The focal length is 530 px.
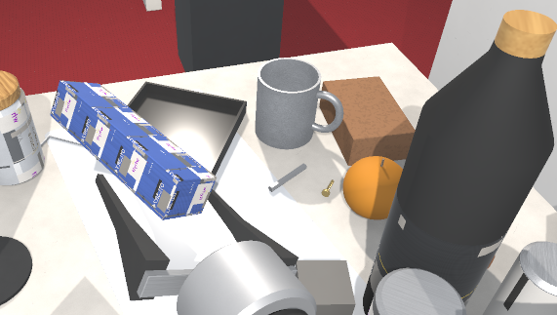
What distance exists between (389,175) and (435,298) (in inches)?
7.87

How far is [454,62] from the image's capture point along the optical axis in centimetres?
95.4

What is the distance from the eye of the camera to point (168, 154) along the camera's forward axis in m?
0.456

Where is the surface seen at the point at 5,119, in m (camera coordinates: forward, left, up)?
(0.557, 0.295, 0.041)

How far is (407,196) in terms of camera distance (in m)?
0.411

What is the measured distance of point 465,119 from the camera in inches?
13.80

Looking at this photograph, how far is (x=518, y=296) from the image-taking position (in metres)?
0.429

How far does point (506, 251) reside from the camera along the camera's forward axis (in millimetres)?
602

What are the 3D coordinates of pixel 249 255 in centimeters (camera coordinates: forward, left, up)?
(32.7, 1.8, -6.1)

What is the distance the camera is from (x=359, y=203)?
588mm

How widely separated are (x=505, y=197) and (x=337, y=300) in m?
0.181

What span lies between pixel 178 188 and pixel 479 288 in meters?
0.336

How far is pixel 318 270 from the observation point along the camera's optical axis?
1.651ft

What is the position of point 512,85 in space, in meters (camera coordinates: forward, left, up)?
(0.336, -0.142, 0.044)

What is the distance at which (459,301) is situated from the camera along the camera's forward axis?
1.320 feet
